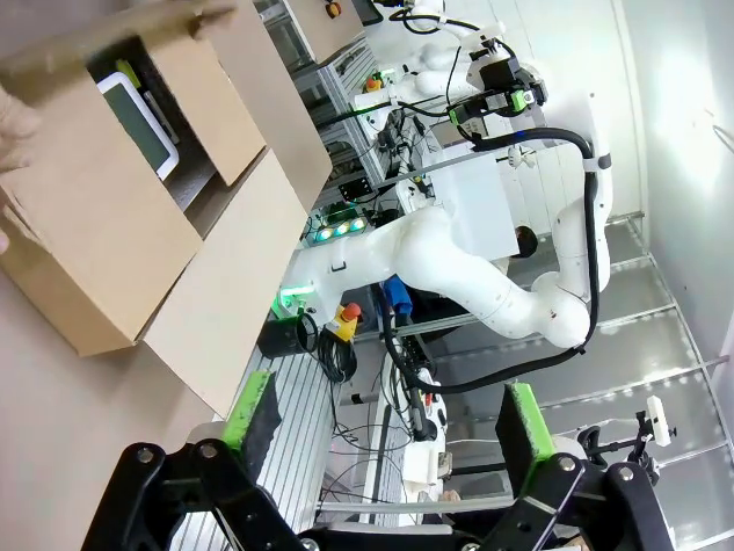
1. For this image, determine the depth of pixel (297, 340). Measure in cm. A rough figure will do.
Looking through the camera, pixel (297, 340) is about 63 cm away.
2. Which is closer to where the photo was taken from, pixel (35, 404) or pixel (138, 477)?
Of pixel (138, 477) and pixel (35, 404), the one nearer the lens is pixel (138, 477).
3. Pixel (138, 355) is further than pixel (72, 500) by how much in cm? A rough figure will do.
Behind pixel (72, 500), at a greater camera distance, sits pixel (138, 355), by 13 cm.
